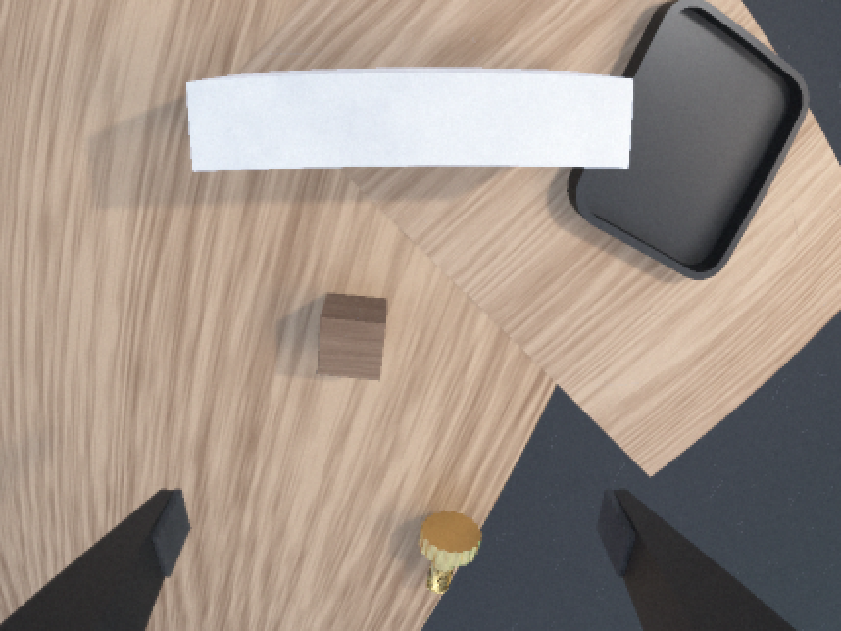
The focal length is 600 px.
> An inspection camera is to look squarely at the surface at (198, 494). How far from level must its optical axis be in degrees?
About 90 degrees.
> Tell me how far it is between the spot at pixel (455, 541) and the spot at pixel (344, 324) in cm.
About 20 centimeters.
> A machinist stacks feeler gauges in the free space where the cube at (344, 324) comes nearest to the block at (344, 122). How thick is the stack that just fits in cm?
About 10 centimeters.
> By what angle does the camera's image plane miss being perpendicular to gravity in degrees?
About 25 degrees.
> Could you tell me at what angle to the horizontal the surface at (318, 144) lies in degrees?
About 0 degrees.
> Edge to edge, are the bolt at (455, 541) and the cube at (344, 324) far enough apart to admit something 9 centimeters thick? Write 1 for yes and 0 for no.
1
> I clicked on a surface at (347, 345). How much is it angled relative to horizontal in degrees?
About 0 degrees.
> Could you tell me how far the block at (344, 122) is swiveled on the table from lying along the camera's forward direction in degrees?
About 86 degrees.
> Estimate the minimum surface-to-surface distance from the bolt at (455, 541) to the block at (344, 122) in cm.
About 29 centimeters.
